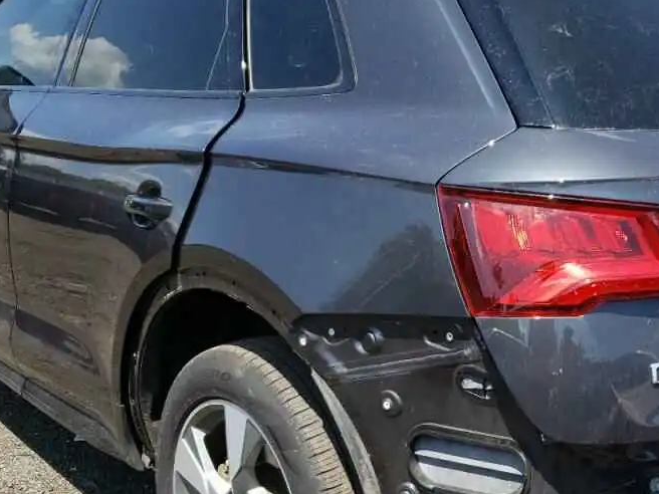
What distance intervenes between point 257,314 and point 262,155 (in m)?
0.37

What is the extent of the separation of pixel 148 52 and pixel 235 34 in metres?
0.41

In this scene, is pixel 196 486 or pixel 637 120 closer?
pixel 637 120

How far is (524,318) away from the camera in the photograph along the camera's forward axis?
1679mm

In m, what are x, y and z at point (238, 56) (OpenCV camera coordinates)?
(-0.22, -0.47, 2.59)

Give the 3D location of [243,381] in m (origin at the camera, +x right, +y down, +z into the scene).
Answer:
(-0.19, 0.30, 2.25)

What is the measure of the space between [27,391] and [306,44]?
1.70 meters

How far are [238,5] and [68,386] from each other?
4.12 feet

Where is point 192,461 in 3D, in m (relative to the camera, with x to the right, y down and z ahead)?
(-0.34, 0.54, 2.52)

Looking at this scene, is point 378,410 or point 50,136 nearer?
point 378,410

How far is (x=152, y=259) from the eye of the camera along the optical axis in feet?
8.21

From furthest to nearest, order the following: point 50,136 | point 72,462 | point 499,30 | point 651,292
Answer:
point 72,462, point 50,136, point 499,30, point 651,292

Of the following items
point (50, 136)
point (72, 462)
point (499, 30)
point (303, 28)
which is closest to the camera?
point (499, 30)

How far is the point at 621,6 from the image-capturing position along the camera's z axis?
2.12 meters

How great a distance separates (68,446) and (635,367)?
113 inches

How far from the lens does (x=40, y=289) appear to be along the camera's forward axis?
3158mm

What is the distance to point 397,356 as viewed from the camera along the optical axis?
6.15 ft

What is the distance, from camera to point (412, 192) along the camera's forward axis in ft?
6.11

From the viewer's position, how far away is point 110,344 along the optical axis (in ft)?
9.13

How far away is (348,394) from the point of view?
1.98m

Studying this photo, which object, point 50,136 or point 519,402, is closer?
point 519,402

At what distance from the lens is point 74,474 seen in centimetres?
374

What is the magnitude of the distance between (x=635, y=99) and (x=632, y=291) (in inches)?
18.3
